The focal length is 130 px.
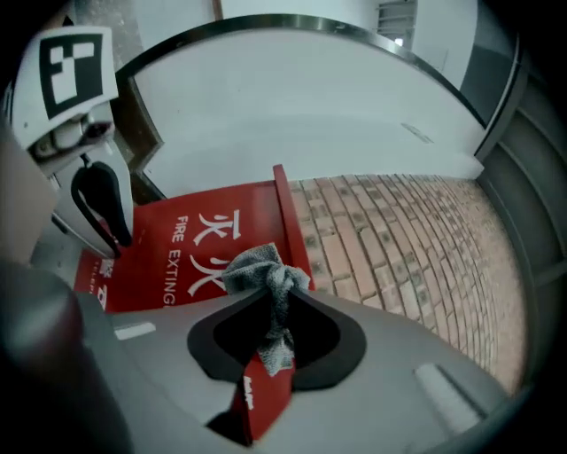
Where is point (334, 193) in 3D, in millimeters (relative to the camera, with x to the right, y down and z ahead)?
(186, -101, 455)

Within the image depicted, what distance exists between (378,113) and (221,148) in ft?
2.065

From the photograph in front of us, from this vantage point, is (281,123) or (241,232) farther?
(281,123)

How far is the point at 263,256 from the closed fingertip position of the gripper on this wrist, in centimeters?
3.3

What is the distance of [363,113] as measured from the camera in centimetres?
39.0

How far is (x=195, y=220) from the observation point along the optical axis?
17.0 centimetres

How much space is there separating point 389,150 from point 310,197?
44.7 centimetres

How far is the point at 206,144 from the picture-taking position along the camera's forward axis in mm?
378

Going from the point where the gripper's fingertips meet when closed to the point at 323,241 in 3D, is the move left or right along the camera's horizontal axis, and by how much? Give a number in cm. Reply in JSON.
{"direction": "right", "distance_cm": 12.3}

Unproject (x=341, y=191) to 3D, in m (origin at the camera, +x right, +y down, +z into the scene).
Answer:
(0.215, -0.109, 0.458)

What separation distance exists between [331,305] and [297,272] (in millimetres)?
47

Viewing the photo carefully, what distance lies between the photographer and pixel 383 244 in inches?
13.64

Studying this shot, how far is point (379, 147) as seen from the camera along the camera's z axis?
45.3 cm

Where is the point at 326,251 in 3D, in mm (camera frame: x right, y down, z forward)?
(120, 79, 347)

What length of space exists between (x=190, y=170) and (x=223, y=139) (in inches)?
6.03

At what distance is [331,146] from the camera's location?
1.432 ft

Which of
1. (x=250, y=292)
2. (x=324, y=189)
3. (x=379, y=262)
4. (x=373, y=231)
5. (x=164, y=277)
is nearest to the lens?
(x=250, y=292)

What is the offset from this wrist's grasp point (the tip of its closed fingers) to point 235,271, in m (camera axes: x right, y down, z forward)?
(-0.038, -0.005, 0.015)

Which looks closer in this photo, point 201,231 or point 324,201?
point 201,231

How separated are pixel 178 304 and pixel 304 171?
499 mm

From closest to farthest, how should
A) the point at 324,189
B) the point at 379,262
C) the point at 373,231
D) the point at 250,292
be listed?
the point at 250,292, the point at 379,262, the point at 373,231, the point at 324,189

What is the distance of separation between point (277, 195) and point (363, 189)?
17.10 inches

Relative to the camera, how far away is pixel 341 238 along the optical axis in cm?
36.4

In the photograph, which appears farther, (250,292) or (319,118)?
(319,118)

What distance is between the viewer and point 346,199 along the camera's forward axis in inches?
17.26

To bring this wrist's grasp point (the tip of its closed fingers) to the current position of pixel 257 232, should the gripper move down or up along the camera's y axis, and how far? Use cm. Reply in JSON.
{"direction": "up", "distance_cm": 4.0}

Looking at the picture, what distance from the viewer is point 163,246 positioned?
0.491ft
